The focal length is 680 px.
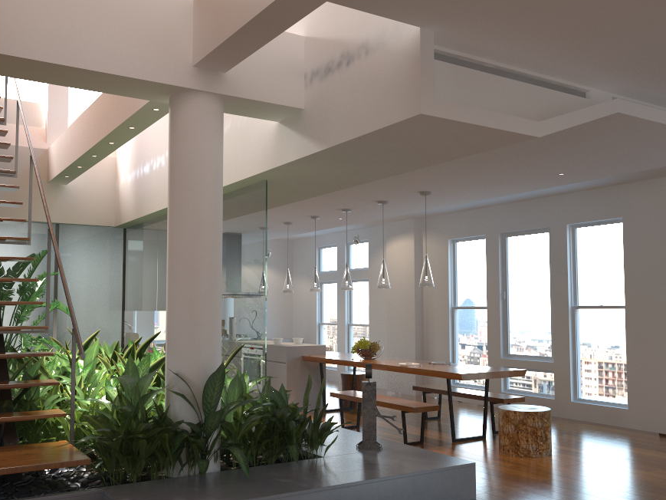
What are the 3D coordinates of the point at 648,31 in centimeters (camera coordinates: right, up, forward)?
(160, 111, 353)

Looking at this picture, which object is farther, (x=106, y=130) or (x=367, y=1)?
(x=106, y=130)

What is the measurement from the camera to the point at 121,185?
7.73 m

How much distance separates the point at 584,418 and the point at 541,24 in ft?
19.1

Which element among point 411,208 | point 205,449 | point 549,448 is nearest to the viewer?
point 205,449

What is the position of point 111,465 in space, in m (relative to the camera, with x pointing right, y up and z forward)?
(-1.17, -1.14, 3.54)

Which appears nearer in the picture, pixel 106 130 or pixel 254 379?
pixel 254 379

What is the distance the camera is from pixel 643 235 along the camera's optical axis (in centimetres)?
753

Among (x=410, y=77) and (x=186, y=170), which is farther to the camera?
(x=186, y=170)

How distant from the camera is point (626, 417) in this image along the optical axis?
7.57 m

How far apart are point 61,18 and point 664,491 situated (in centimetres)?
500

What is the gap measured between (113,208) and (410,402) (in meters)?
4.07

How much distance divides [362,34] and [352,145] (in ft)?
2.05

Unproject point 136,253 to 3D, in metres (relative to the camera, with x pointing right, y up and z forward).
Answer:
(-2.22, -0.04, 7.62)

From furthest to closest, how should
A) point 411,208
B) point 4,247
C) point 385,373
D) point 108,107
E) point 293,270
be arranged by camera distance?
point 293,270 > point 385,373 > point 411,208 > point 4,247 > point 108,107

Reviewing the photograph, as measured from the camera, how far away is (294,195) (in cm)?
582

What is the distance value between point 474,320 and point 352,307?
119 inches

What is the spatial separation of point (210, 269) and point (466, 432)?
4.29 metres

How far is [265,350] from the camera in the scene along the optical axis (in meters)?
4.97

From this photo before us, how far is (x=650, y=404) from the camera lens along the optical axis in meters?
7.35

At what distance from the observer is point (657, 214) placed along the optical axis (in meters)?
7.41

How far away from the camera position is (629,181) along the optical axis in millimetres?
7603

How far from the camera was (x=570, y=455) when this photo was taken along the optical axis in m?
6.12
